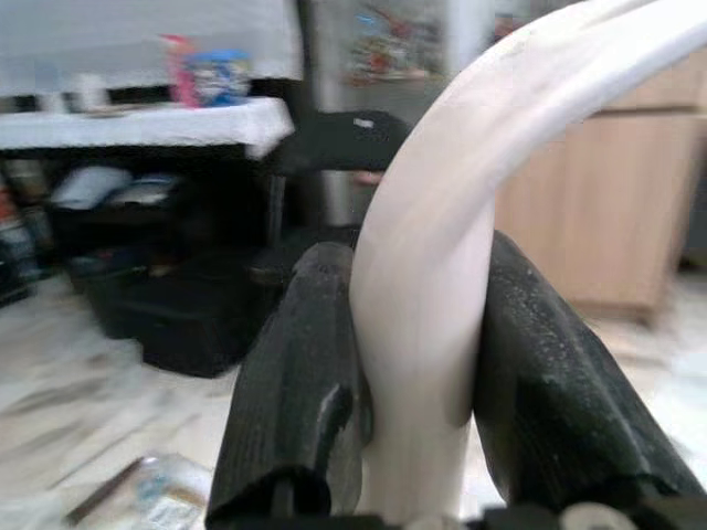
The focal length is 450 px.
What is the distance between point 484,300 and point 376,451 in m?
0.03

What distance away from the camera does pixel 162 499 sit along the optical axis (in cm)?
96.7

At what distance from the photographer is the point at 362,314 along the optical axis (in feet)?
0.23

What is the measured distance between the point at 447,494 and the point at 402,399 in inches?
1.08

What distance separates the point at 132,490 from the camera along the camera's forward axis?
100.2 centimetres

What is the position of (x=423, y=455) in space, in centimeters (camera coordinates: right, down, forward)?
(1.2, 3.3, 7.4)

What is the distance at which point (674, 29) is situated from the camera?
8.8cm

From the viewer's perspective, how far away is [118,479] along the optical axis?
102.0cm

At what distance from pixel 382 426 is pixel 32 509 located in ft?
4.14

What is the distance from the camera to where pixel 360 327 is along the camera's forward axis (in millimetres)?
70

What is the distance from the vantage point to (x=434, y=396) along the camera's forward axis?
2.78 inches

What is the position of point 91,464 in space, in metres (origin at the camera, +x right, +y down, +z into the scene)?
(-0.628, 0.499, 1.069)

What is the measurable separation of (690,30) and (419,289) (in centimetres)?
8.2

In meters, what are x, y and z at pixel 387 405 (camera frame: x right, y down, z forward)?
(0.006, 0.024, 0.073)

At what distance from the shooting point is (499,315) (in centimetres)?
6.4

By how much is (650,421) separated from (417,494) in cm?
4.5

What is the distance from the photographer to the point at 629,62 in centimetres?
8.7
